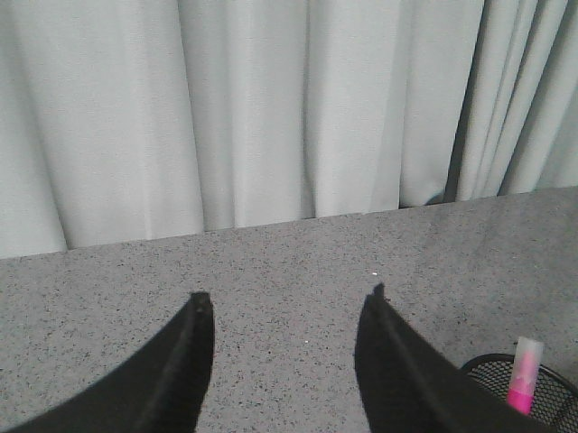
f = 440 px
how much farther is the point at 283,182 compared to the point at 107,115
[cm] Answer in a sentence. Answer: Depth-wise, the point at 283,182 exceeds the point at 107,115 by 9.2 cm.
how much farther is the point at 392,233 compared to the point at 168,348
[cm] Answer in a sentence. Answer: Depth-wise, the point at 392,233 exceeds the point at 168,348 by 51.4 cm.
In three-dimensional space, how far apart are the point at 377,189 and the point at 132,218 (cm)? Reply in plain English. Answer: Straight-line distance, the point at 377,189 to the point at 132,218: 32.4 cm.
